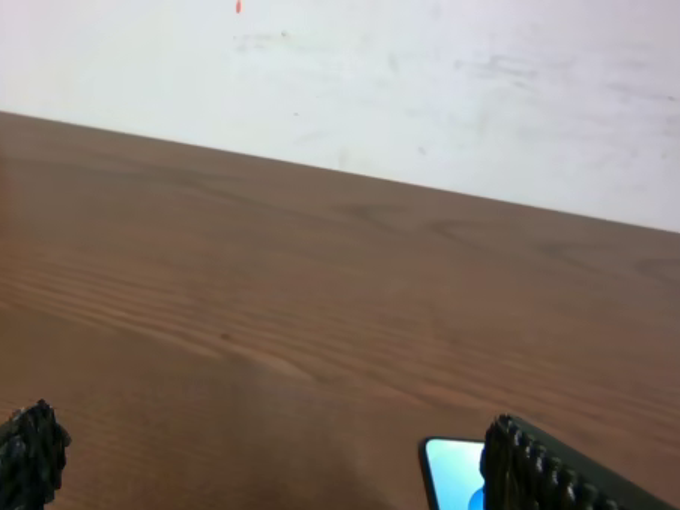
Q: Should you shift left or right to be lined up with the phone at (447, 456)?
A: right
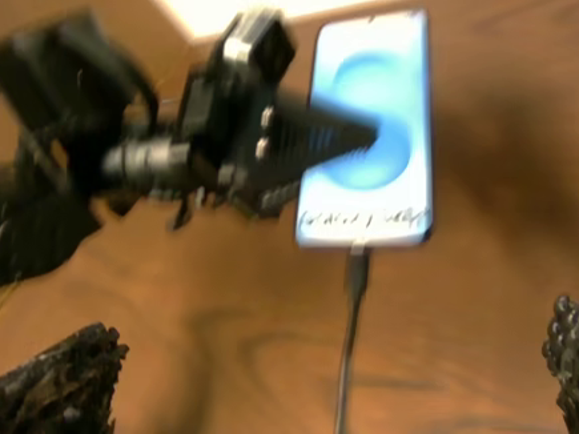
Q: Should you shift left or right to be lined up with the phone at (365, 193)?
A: right
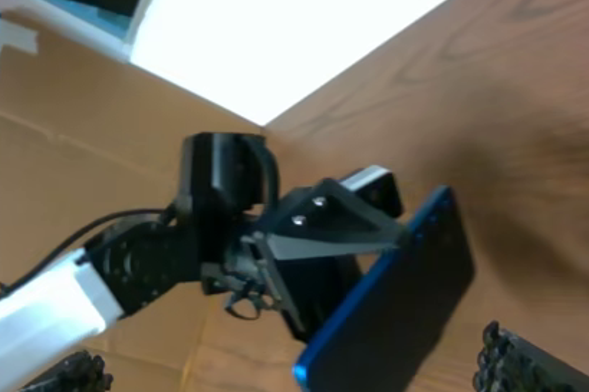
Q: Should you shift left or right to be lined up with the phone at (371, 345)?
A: right
